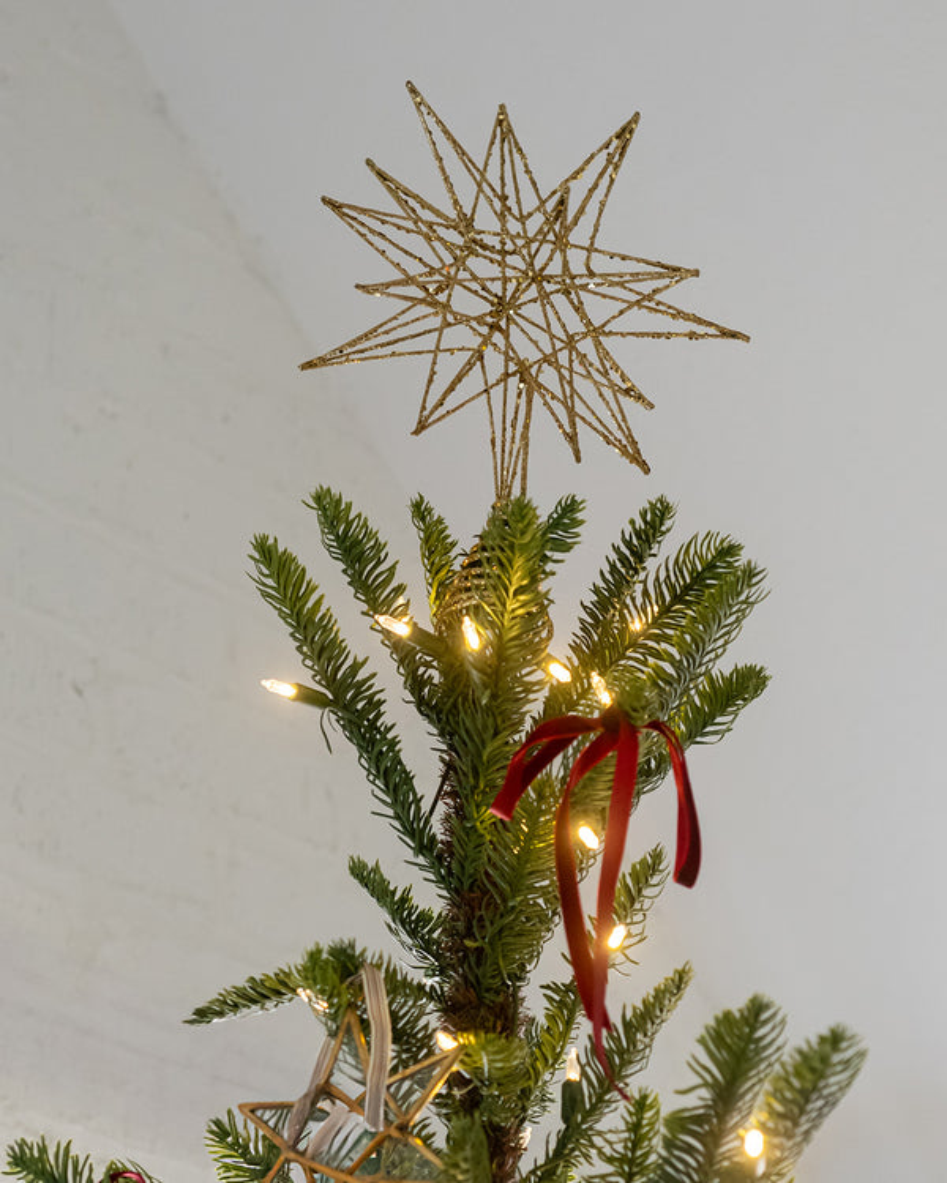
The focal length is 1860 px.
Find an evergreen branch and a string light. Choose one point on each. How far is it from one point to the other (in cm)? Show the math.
Evergreen branch: at (346, 696), depth ≈ 97.7 cm
String light: at (297, 693), depth ≈ 96.8 cm
Difference across the image ≈ 2.5 cm
Depth difference = 97.7 - 96.8 = 0.9 cm
Distance = √(difference across the image² + depth difference²) = √(2.5² + 0.9²) = 2.7 cm
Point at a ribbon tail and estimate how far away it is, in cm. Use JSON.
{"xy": [610, 885], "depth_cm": 83.0}
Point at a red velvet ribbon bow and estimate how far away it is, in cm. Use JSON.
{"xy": [614, 833], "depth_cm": 82.3}
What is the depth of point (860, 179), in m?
1.37
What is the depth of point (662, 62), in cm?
145.4
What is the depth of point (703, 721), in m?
0.98
